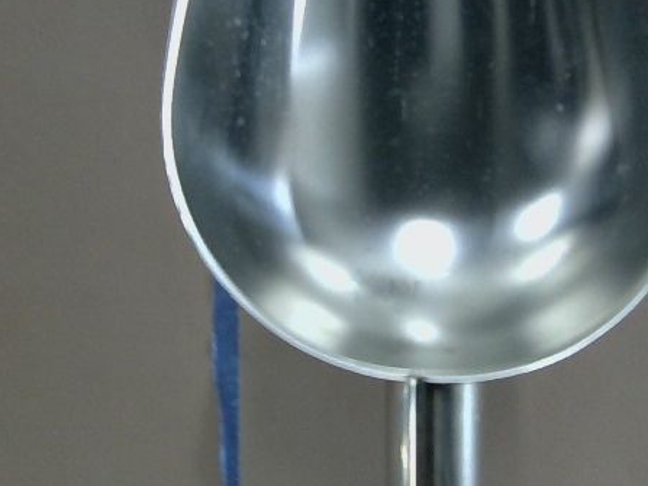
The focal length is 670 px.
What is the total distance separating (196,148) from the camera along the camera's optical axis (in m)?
0.124

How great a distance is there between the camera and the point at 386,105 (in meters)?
0.144

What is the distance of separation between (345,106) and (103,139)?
0.147 m

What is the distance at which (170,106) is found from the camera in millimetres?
118

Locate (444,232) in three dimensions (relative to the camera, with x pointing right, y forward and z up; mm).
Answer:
(25, 139, 2)

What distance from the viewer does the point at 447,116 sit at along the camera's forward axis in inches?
5.64

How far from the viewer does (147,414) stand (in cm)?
26.1

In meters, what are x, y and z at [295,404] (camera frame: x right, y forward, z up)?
(-0.011, 0.253, -0.060)

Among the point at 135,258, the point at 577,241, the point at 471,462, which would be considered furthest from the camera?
the point at 135,258

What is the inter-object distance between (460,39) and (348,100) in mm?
28

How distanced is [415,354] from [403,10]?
0.076 meters

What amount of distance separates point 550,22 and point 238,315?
15.9cm

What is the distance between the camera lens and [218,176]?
0.129 m

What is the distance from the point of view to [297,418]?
0.253 m

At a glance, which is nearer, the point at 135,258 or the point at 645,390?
the point at 645,390

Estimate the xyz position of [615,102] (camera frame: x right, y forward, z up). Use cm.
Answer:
(6.0, 13.4, 2.9)

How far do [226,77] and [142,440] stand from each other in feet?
0.576

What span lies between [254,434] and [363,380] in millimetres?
46

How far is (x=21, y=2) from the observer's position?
263 mm

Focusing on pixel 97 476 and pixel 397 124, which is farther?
pixel 97 476

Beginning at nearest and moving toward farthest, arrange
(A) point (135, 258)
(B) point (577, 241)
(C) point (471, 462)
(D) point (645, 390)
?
(C) point (471, 462) < (B) point (577, 241) < (D) point (645, 390) < (A) point (135, 258)

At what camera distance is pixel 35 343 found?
0.874 ft

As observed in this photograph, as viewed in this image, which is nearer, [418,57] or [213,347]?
[418,57]
